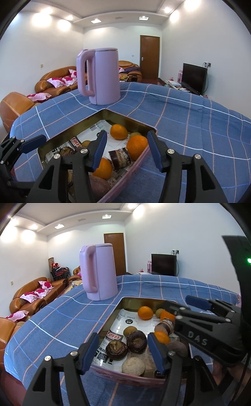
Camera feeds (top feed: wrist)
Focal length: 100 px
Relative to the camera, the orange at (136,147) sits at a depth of 14.3cm.
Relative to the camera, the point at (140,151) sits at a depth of 14.0cm.
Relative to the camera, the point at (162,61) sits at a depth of 355.6cm.
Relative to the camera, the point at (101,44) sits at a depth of 345.5cm.
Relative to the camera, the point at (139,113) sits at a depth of 30.0cm.
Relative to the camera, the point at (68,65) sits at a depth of 280.2cm.
